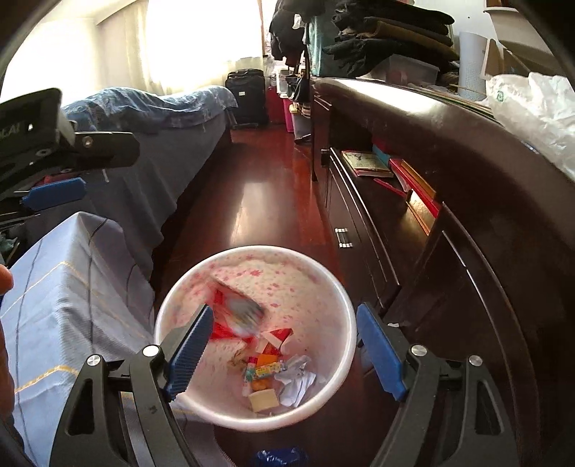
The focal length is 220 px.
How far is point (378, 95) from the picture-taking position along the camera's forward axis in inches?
10.63

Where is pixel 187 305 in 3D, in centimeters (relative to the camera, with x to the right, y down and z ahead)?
(-12.6, 7.6, 26.2)

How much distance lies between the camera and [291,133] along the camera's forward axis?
208.7 cm

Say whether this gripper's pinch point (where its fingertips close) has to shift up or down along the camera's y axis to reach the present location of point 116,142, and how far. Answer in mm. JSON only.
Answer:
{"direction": "up", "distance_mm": 89}

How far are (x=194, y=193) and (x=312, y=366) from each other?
3.982 feet

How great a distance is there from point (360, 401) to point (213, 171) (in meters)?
1.57

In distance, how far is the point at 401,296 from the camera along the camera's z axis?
0.968 ft

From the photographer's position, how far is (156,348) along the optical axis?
6.8 centimetres

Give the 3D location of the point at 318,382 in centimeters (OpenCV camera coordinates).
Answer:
(6.2, 24.1, 33.5)

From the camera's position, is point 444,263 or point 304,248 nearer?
point 444,263

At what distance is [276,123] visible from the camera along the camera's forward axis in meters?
2.36

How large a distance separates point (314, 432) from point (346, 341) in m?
0.43

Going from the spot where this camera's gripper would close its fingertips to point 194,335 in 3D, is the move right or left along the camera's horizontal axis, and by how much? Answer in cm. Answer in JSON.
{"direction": "left", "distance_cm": 4.1}

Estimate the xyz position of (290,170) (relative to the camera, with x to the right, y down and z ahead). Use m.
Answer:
(0.047, -0.520, 1.437)

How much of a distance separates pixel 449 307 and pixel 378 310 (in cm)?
21.1

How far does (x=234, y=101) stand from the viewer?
66.39 inches

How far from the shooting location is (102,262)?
322 mm

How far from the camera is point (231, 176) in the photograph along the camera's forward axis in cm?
140.1

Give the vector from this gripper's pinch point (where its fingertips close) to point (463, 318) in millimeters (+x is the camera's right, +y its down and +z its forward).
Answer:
(171, 33, 22)

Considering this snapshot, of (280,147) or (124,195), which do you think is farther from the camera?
(280,147)

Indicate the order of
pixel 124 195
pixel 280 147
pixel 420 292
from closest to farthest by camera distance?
pixel 420 292 < pixel 124 195 < pixel 280 147

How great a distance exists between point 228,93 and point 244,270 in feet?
6.22

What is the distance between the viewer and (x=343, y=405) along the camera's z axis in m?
0.45

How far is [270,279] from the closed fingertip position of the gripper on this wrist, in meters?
0.20

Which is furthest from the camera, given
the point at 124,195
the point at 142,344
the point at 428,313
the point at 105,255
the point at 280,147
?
the point at 280,147

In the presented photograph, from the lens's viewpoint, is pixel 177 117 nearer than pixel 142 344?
No

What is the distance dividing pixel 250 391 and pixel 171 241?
0.82 meters
